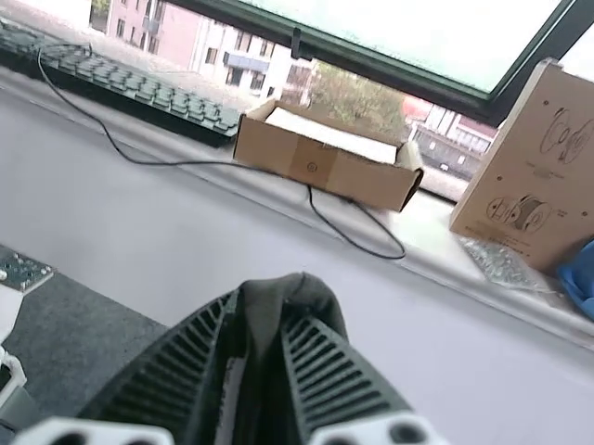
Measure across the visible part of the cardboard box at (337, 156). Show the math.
Physical size ≈ 26.3 cm
Opposite edges: (240, 125), (419, 183)
Size in the image = √((419 − 240)² + (183 − 125)²) = 188 px
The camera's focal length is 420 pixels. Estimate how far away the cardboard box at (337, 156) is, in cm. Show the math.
Depth = focal length × physical size / size in the image = 420 × 26.3 / 188 = 58.8 cm
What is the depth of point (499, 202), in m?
0.61
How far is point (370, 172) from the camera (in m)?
0.59
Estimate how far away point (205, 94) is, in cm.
82.0
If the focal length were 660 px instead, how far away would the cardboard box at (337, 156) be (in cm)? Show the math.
Depth = focal length × physical size / size in the image = 660 × 26.3 / 188 = 92.3 cm
